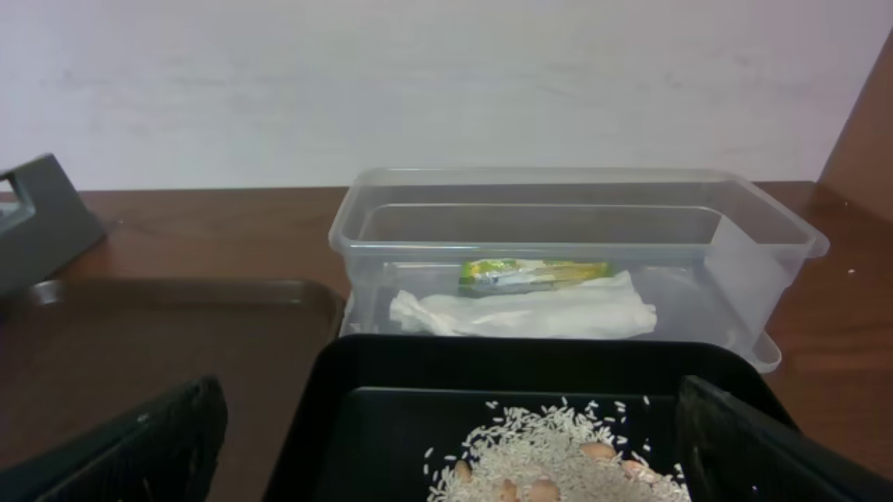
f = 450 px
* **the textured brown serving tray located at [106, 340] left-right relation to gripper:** left
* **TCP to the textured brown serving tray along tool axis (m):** 0.215
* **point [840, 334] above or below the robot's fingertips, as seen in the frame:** above
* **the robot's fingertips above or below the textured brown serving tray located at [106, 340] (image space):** below
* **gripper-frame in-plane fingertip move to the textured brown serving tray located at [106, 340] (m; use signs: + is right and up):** (-0.264, -0.140)
